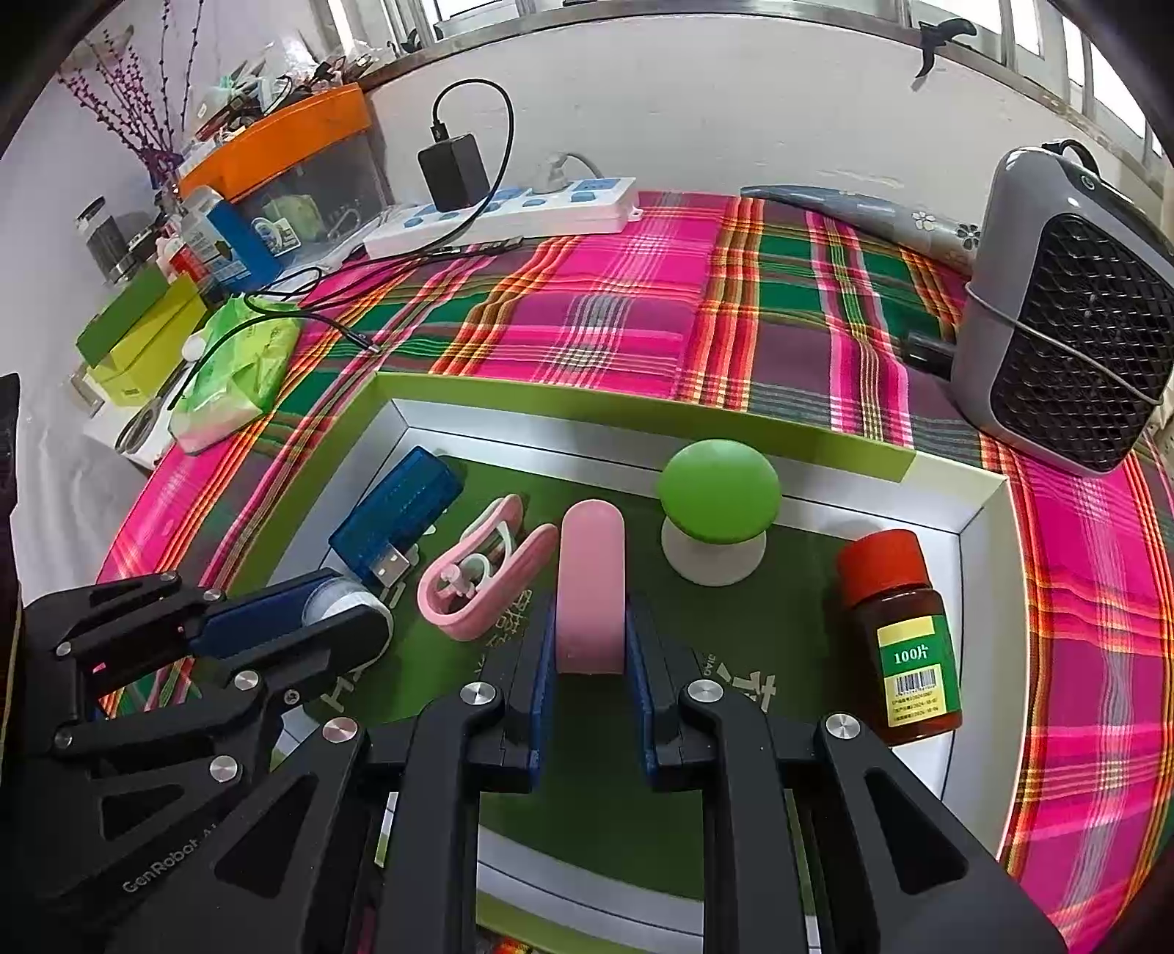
Looking at the image, the green tissue pack is positioned relative to the pink clip case at <591, 587> in this vertical direction: up.
Horizontal move in the image needed to bring the brown red-capped bottle to the green tissue pack: left.
The side of the image the green tissue pack must move toward to reach the green mushroom holder at <717, 500> is the right.
